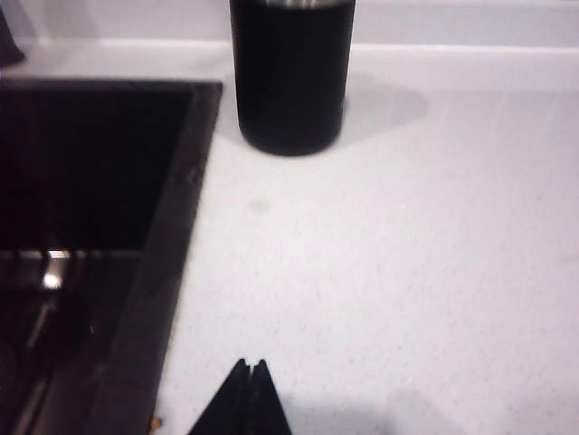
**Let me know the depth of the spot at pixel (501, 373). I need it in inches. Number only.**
7.4

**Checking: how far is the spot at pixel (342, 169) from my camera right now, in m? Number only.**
0.307

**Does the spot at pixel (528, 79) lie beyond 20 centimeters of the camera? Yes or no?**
Yes.

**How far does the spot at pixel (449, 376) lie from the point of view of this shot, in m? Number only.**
0.186

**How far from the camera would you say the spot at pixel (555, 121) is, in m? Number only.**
0.371

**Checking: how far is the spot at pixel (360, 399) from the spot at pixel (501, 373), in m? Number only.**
0.067

